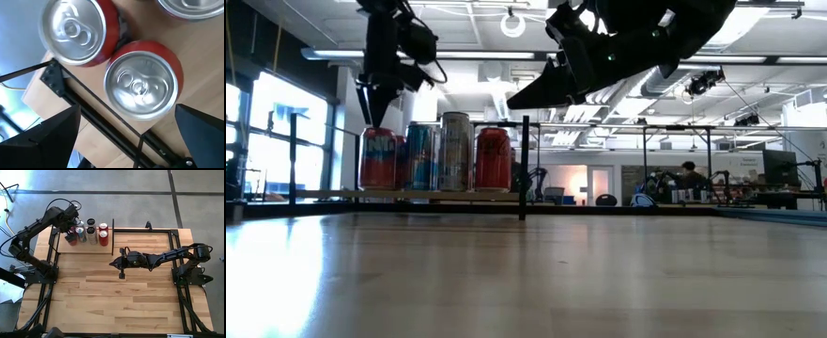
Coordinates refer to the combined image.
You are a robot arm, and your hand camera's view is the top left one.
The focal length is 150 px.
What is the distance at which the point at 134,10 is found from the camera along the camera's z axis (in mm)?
204

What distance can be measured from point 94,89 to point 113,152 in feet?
0.600

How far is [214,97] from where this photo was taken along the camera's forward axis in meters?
0.251

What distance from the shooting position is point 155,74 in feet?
0.454

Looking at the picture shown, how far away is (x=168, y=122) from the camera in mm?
291

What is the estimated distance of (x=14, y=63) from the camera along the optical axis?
137.7 centimetres

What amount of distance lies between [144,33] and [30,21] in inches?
50.25

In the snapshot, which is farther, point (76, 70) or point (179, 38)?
point (76, 70)

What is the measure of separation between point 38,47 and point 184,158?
1.317 metres

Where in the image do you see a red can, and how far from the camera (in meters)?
[140, 86], 0.146 meters

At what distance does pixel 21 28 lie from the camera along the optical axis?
123.8 centimetres

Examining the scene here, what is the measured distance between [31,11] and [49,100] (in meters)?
1.115

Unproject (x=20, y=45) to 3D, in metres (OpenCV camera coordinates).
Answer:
(-0.774, -0.331, 1.294)

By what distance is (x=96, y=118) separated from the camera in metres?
0.314

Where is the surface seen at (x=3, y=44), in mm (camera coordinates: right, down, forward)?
(-954, -346, 1337)

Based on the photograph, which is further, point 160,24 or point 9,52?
point 9,52

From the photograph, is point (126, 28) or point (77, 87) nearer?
point (126, 28)

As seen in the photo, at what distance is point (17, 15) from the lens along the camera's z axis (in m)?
1.203
